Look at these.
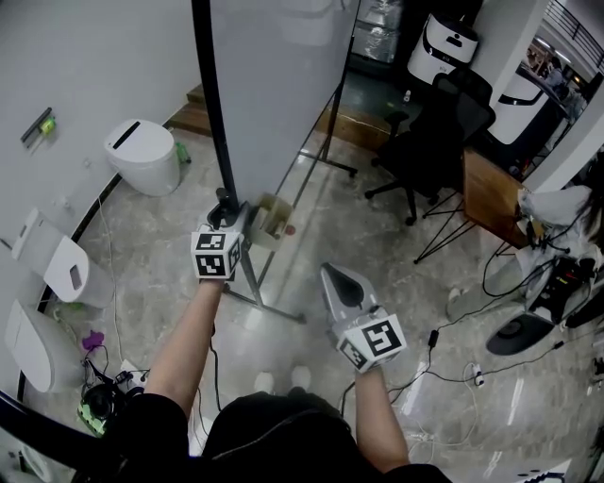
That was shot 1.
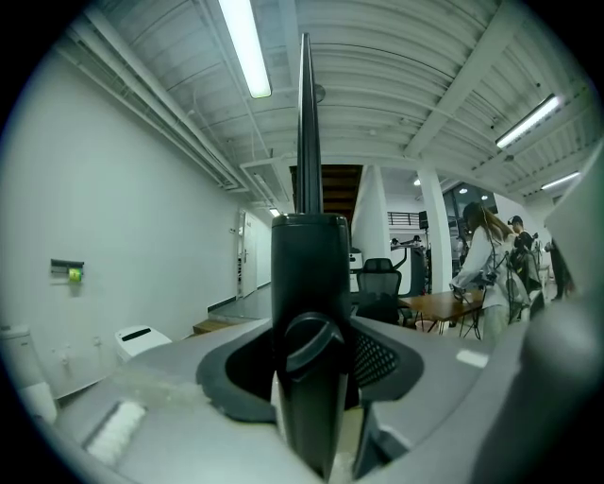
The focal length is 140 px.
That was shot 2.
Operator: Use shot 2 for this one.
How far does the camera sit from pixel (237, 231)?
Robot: 3.03 metres
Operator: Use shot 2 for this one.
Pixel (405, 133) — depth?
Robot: 1.46 metres
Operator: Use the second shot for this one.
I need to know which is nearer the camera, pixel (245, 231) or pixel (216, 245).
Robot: pixel (216, 245)
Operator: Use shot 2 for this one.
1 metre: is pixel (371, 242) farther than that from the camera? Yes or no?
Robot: yes
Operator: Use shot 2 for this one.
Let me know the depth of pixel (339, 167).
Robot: 2.20 metres
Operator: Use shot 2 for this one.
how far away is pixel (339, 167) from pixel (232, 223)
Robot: 2.37 metres
